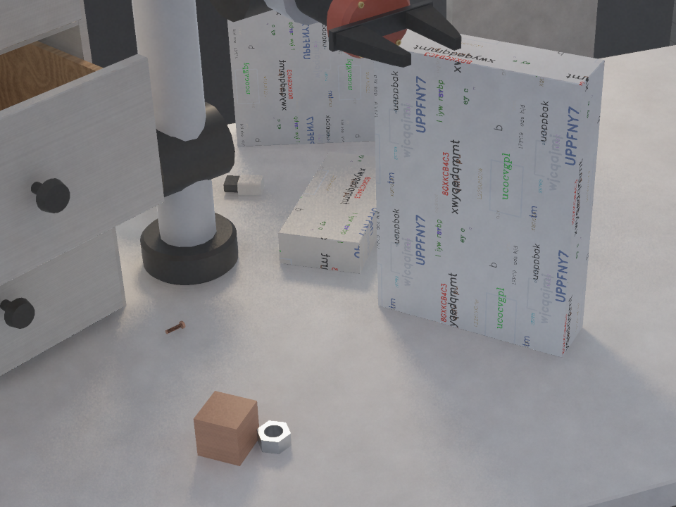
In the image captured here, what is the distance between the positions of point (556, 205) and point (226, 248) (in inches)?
14.22

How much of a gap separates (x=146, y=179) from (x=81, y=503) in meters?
0.276

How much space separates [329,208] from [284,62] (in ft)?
0.766

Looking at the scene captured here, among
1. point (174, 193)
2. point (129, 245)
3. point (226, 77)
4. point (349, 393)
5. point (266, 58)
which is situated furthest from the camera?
point (226, 77)

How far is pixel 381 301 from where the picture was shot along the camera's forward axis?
4.218ft

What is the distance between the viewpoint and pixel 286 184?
59.16 inches

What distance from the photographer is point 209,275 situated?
1.328m

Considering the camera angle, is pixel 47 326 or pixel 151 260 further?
pixel 151 260

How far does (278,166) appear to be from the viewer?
153.9 cm

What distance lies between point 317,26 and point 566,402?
22.35 inches

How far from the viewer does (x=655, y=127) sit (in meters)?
1.594

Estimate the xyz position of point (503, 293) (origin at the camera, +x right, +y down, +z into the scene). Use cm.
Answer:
(15.1, 3.7, 120.7)

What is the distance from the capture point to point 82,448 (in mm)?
1124

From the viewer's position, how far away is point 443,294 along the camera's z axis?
1.243 m

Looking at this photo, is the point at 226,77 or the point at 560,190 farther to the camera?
the point at 226,77

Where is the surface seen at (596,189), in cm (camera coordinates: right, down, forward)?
(28.8, -7.1, 147.0)

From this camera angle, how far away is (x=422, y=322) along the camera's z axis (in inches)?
49.81

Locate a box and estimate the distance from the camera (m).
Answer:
[487, 187], 1.158 m
